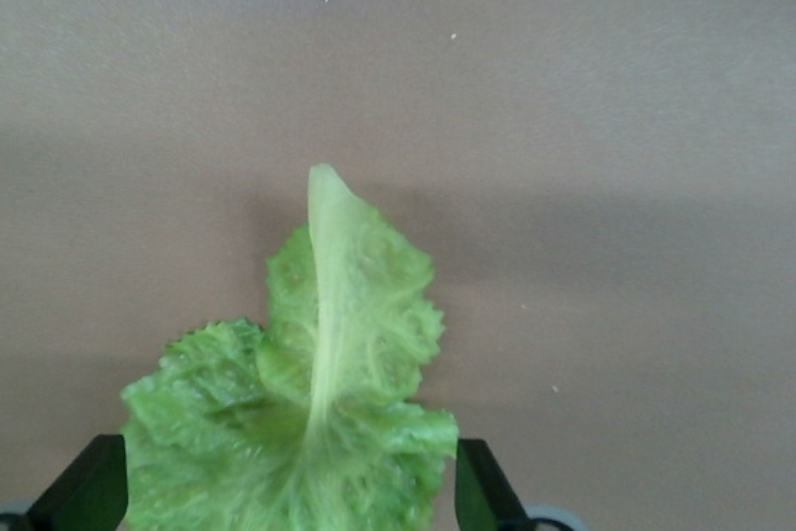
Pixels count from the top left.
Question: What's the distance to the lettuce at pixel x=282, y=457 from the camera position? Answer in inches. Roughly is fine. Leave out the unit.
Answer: 7

